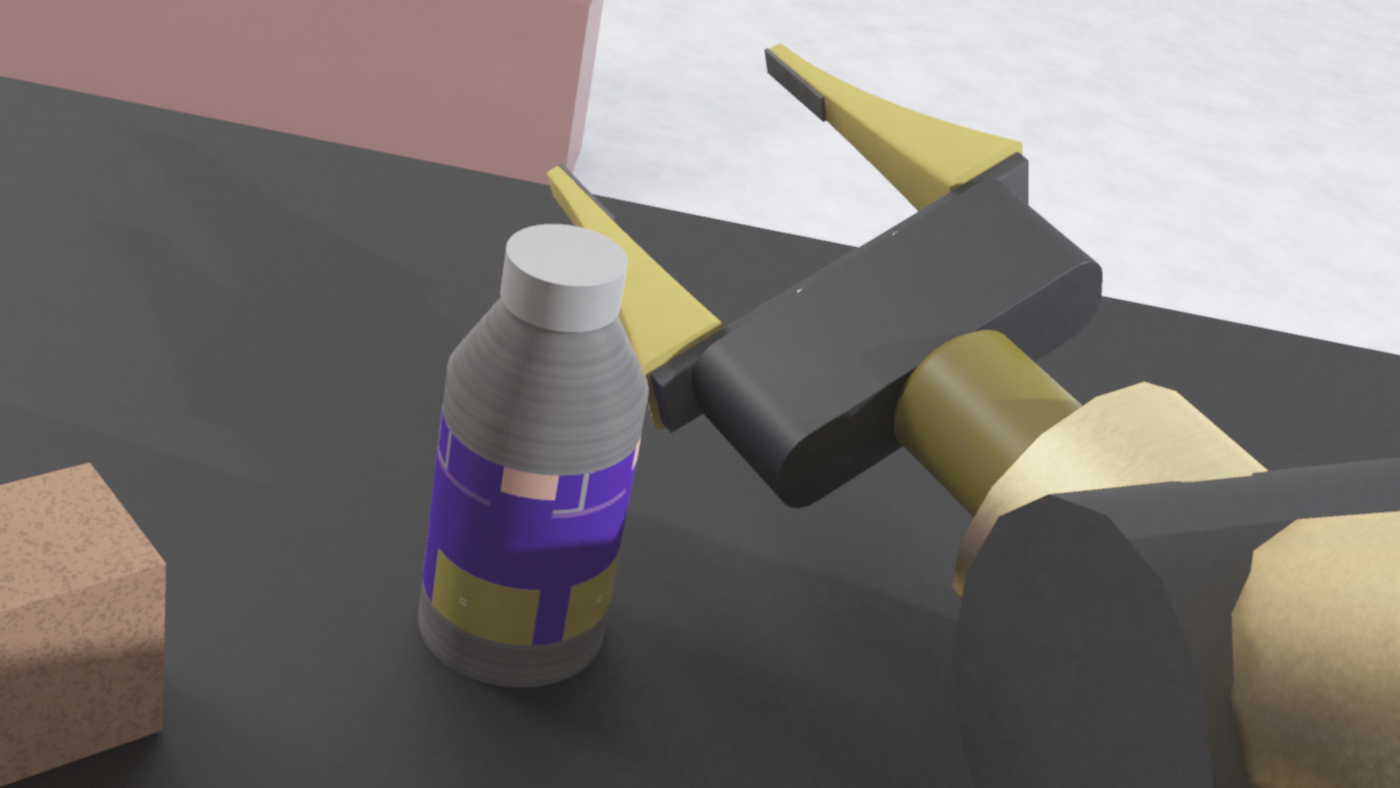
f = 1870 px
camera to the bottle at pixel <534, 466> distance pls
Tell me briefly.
From where the picture was taken, the bottle at pixel <534, 466> is about 18.2in away.
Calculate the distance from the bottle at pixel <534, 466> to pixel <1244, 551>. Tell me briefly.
The distance of the bottle at pixel <534, 466> from pixel <1244, 551> is about 6.7in.
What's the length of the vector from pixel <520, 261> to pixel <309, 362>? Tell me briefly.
Measured in 3D, the distance from pixel <520, 261> to pixel <309, 362> is 7.2in.
